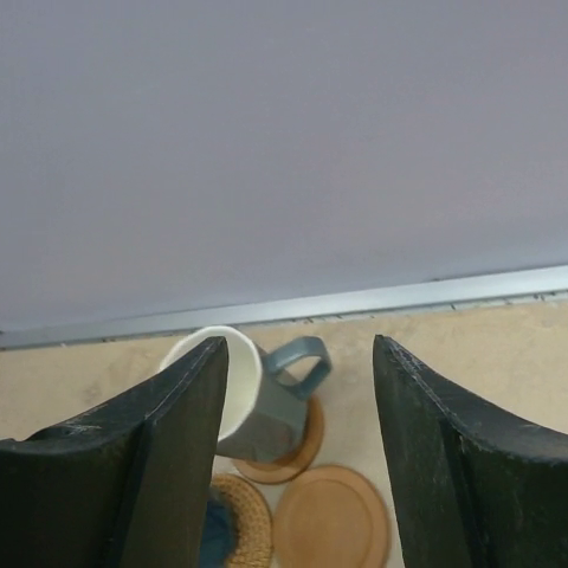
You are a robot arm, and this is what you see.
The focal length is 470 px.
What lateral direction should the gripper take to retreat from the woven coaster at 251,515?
right
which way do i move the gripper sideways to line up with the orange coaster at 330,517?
right
